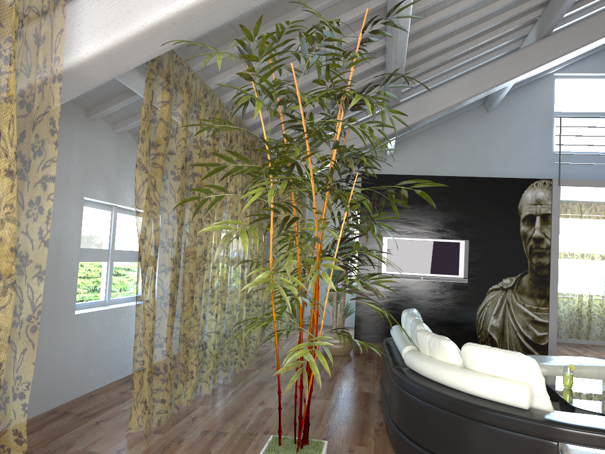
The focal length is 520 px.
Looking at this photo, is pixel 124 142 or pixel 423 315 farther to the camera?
pixel 423 315

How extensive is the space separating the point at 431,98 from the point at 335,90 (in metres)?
4.58

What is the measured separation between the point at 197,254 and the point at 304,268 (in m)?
7.41

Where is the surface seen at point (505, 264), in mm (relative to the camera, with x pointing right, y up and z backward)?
(3035, -561, -7836)

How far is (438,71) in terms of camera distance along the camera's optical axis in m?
6.77

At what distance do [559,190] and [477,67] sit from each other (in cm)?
220

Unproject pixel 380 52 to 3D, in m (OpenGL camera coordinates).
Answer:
(0.81, 1.83, -5.50)

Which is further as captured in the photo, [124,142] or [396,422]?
[124,142]

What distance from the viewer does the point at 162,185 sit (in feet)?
23.3

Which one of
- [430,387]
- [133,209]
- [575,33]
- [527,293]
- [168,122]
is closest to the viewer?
[430,387]

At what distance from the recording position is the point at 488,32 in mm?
6251

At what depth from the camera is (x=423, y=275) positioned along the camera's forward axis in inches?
313

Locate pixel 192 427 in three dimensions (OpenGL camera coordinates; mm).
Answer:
(-762, -1391, -3645)

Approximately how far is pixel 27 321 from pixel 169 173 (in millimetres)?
2683

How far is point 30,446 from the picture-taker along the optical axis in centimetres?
313

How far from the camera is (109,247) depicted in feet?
16.0

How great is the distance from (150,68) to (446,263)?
20.7 ft

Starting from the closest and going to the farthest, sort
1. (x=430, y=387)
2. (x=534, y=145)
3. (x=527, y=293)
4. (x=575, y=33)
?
(x=430, y=387) → (x=575, y=33) → (x=527, y=293) → (x=534, y=145)

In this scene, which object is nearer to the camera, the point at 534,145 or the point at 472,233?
the point at 472,233

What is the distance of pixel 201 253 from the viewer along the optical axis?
11.3m

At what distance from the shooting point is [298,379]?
5254 mm

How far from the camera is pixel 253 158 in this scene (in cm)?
1306

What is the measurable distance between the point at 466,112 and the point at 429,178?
2394 mm
